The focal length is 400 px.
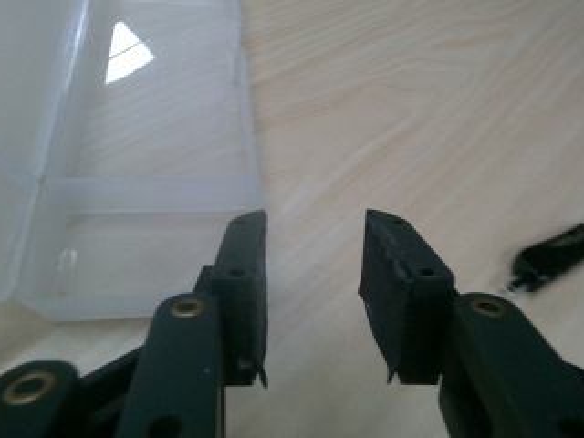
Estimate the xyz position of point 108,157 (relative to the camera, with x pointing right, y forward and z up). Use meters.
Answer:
(-0.076, 0.162, 0.025)

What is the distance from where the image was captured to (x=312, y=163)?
0.582 ft

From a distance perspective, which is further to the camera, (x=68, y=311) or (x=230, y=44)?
(x=230, y=44)

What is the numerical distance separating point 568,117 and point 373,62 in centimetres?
11.3

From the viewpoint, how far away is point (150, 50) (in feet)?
0.654

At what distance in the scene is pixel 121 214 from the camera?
14.9cm

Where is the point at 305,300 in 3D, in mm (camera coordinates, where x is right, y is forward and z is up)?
(5, 143, -29)

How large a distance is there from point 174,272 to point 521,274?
0.442ft

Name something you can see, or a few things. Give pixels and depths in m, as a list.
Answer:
- box (75,174): 0.155 m

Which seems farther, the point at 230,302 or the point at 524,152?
the point at 524,152

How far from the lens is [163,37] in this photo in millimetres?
206

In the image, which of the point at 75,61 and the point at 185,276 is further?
the point at 75,61

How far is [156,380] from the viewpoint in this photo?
5.5 centimetres

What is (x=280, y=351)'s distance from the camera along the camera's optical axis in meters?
0.132

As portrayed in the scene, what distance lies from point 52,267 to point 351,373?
0.109m

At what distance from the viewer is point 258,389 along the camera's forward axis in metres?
0.125

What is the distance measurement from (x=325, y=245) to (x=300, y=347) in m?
0.041

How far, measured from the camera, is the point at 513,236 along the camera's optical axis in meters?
0.174
